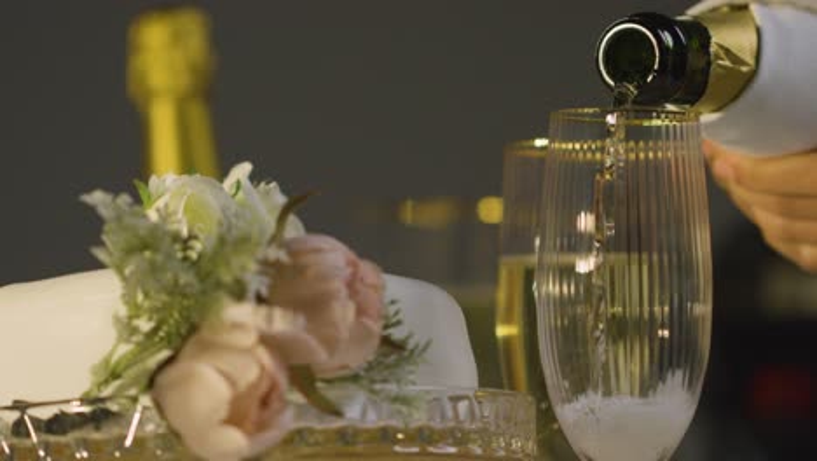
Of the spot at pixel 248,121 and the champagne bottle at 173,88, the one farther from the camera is the spot at pixel 248,121.
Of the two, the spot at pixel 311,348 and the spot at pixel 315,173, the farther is the spot at pixel 315,173.
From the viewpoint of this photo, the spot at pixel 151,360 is 0.5 m away.
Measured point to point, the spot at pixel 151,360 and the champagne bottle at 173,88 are 1.4 m apart.
